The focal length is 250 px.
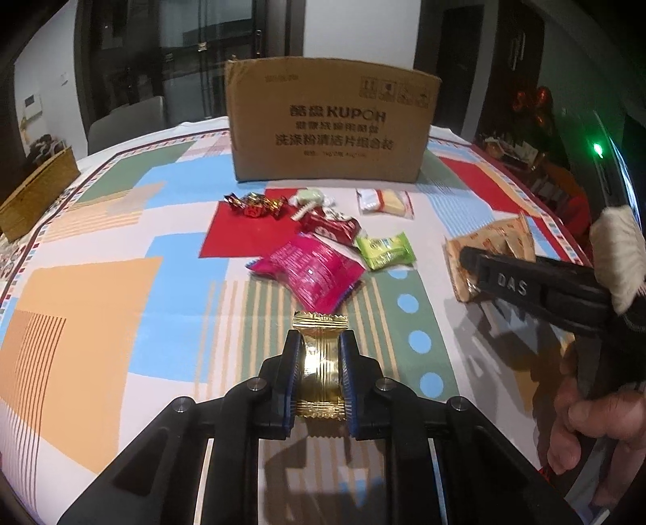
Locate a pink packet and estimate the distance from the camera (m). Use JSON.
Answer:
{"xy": [315, 270], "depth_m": 0.151}

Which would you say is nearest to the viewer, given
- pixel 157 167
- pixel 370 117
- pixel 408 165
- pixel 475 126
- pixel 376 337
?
pixel 376 337

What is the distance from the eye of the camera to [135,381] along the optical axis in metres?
0.12

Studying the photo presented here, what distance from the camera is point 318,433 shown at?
112 millimetres

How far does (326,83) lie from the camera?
191mm

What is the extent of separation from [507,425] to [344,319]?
13.6 centimetres

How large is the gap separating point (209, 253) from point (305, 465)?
17.1 centimetres

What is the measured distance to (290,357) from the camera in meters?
0.09

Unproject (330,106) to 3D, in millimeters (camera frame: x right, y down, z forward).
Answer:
(10, -172, 212)

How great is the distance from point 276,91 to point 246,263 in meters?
0.17

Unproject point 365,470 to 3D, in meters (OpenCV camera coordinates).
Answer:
(0.023, 0.101, 0.098)

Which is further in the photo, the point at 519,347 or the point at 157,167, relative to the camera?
the point at 157,167

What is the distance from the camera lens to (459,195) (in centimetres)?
29.0

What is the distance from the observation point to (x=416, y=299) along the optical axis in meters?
0.17

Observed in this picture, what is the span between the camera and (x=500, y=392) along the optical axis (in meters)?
0.12

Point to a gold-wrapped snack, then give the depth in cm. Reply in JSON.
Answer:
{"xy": [321, 364], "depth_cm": 10.9}

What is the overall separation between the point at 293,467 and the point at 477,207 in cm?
34.0

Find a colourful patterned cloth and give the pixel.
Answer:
(101, 290)

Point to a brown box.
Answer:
[36, 193]

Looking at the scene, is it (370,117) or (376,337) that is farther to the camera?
(370,117)

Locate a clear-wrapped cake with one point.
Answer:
(386,201)

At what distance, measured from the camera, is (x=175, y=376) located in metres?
0.12

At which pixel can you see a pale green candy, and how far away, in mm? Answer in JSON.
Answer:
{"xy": [309, 197], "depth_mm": 238}
